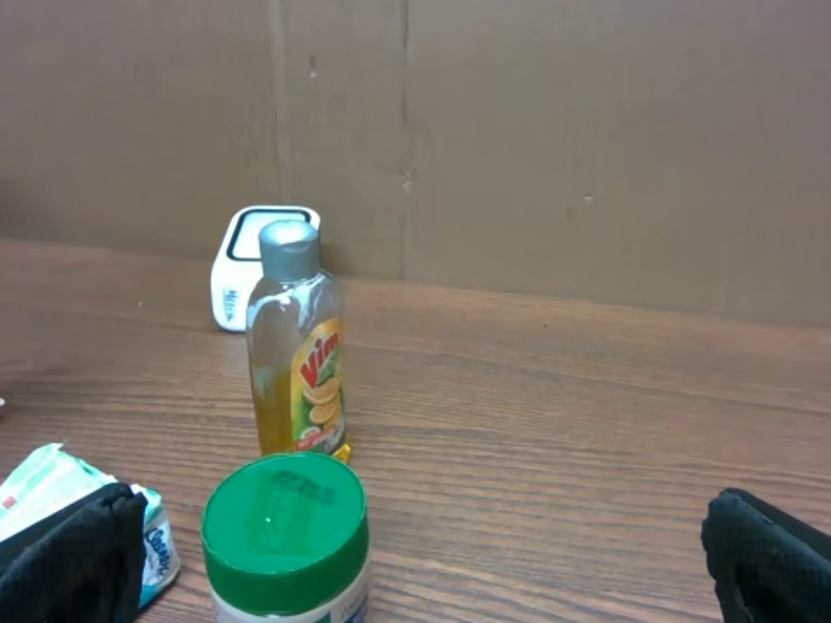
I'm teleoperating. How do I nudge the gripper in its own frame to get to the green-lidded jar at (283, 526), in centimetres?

6.1 centimetres left, 9.6 centimetres down and 9.0 centimetres forward

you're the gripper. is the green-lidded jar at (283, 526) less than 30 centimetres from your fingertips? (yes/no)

Yes

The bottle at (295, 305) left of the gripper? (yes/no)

Yes

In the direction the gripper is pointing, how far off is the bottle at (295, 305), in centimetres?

About 20.1 centimetres

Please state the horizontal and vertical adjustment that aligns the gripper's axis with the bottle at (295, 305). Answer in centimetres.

7.8 centimetres left and 5.2 centimetres down

